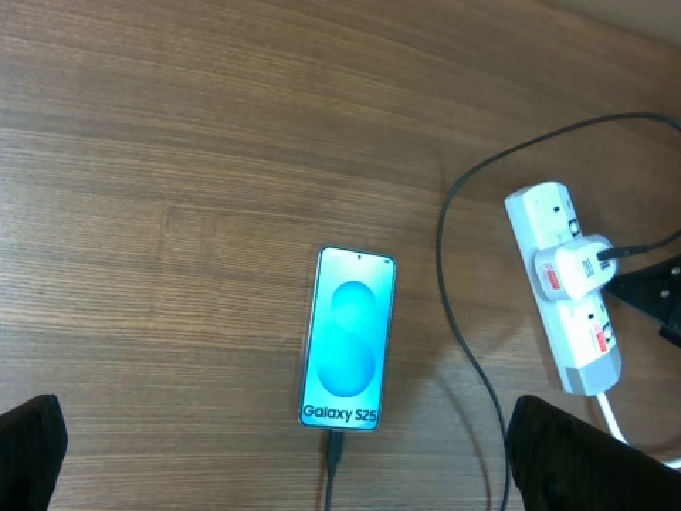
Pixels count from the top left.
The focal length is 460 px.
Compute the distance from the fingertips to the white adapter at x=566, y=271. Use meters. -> 0.392
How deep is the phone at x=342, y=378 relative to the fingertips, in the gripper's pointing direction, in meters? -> 0.223
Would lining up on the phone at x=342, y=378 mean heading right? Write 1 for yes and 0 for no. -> 1
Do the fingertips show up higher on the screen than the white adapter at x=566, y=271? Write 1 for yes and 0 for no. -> 0
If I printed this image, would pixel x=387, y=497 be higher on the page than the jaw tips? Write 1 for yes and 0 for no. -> 0
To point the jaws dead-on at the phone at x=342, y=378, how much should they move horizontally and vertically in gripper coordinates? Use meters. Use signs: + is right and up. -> 0.041, -0.182
